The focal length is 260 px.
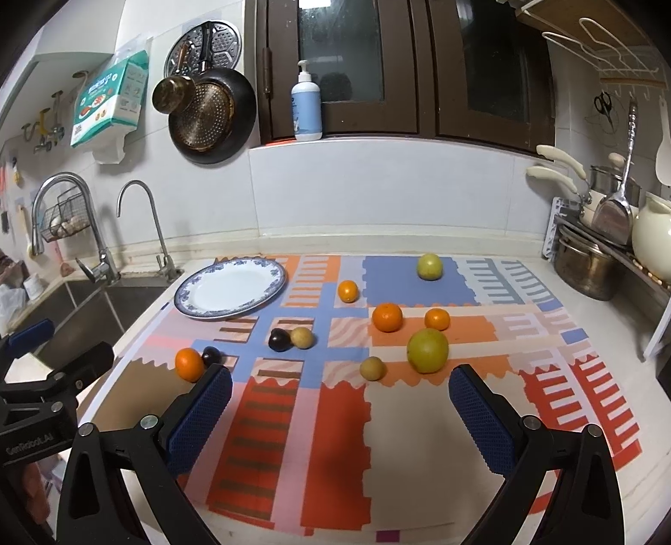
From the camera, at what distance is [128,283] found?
562 millimetres

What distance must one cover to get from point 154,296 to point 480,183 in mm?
760

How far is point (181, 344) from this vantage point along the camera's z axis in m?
0.331

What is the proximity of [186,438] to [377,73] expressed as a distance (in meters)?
0.662

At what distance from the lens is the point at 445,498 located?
14.1cm

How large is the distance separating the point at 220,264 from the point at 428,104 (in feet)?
1.917

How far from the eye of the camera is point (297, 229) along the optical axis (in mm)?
582

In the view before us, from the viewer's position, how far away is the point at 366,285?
17.86 inches

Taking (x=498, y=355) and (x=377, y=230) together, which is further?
(x=377, y=230)

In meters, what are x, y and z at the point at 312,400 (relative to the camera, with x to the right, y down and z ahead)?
(-0.025, 0.132, 0.250)

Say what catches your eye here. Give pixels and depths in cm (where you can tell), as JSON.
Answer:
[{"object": "cream jug", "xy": [656, 245]}, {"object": "soap bottle", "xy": [306, 106], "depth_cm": 45.8}, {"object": "blue-rimmed white plate", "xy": [231, 288], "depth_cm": 46.5}, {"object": "small tan fruit", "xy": [372, 368], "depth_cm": 26.4}, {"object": "dark plum", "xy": [211, 356], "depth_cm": 28.5}]

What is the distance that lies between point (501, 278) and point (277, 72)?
66.0cm

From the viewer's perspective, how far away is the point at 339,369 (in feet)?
0.942

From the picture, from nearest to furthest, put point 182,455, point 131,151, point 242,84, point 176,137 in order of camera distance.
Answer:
point 182,455, point 242,84, point 176,137, point 131,151

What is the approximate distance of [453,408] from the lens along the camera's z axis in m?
0.224

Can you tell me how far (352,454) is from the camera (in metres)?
0.193

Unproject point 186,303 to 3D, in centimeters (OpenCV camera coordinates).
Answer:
(-26.1, 5.2, 40.8)

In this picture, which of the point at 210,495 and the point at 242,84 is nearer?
the point at 210,495
